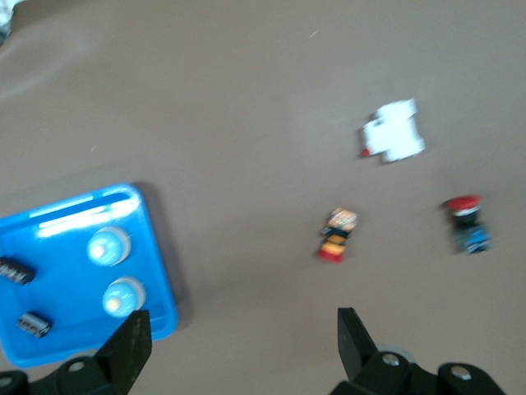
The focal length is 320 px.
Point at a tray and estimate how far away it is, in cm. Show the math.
Position in the image: (46, 238)
Edge pixels: (54, 204), (95, 347)
Apparent span = sqrt((95 - 54)^2 + (347 - 204)^2) = 149 px
True span ≈ 25.4 cm
Depth = focal length * true span / apparent span = 320 * 25.4 / 149 = 54.6 cm
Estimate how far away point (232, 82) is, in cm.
49.9
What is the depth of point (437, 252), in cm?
48.6
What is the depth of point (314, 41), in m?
0.480
